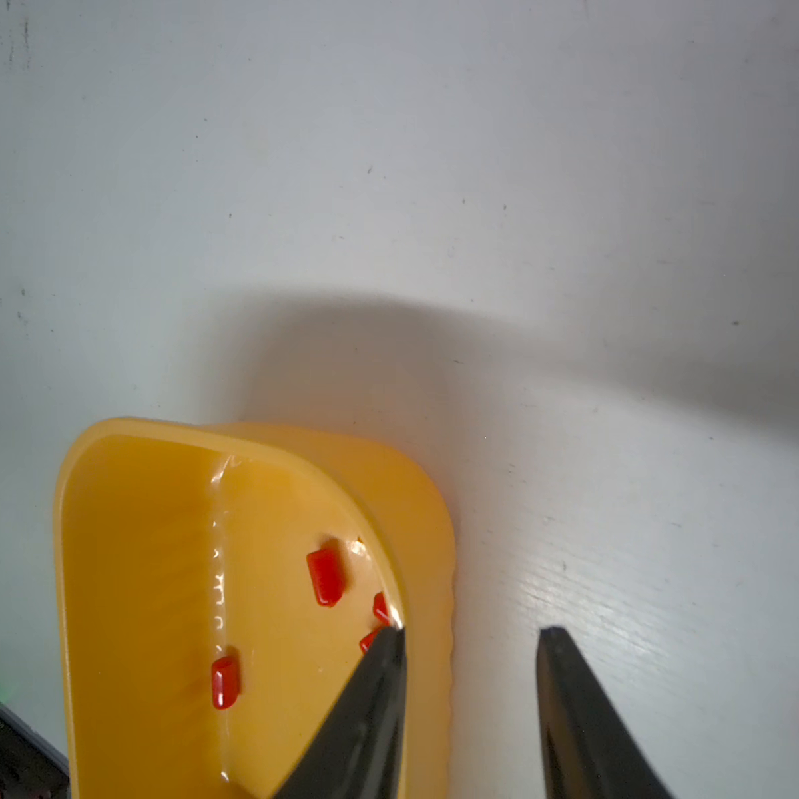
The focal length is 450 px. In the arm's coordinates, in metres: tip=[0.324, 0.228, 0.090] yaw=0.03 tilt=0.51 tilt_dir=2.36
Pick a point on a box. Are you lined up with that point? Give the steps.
Box: pixel (273, 586)
Where the gripper would land: (537, 519)
Error right in the image: about -0.130 m
Error up in the image: about -0.049 m
Image right, in the arm's axes = (cos(yaw), sin(yaw)) = (cos(0.03), sin(0.03)) = (1.000, 0.030)
Image up, in the arm's axes = (-sin(yaw), cos(yaw)) = (-0.030, 1.000)
Move = error right * image right + error up * image up = -0.130 * (1.000, 0.030) + (-0.049) * (-0.030, 1.000) = (-0.129, -0.053) m
Goal = tip + move = (0.324, 0.228) + (-0.129, -0.053) = (0.195, 0.175) m
Length of the move = sqrt((-0.129)^2 + (-0.053)^2) = 0.139 m
Lined up (within 0.02 m)? 0.139 >= 0.02, so no
